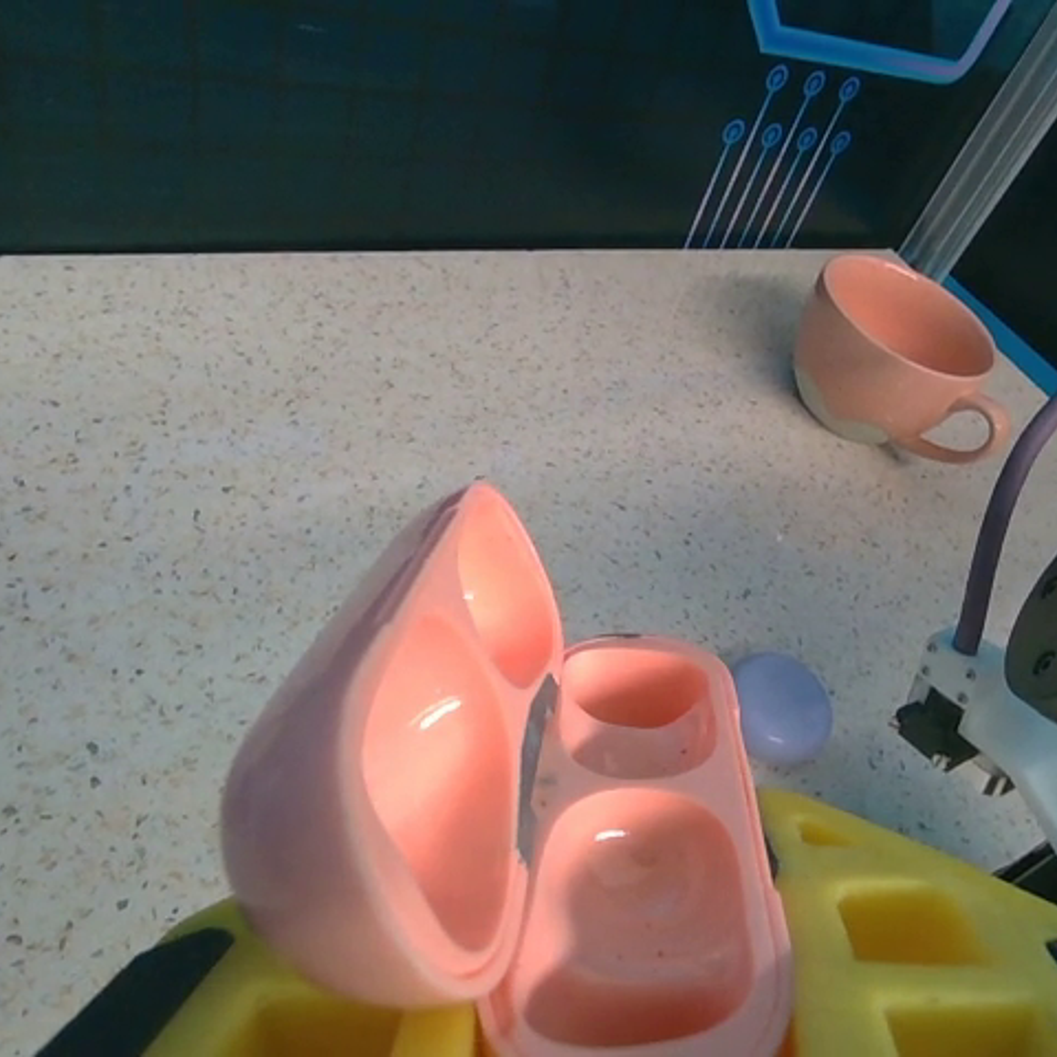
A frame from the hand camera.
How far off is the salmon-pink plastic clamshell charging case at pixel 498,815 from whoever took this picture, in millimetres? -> About 71 mm.
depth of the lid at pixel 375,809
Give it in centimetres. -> About 6 cm.
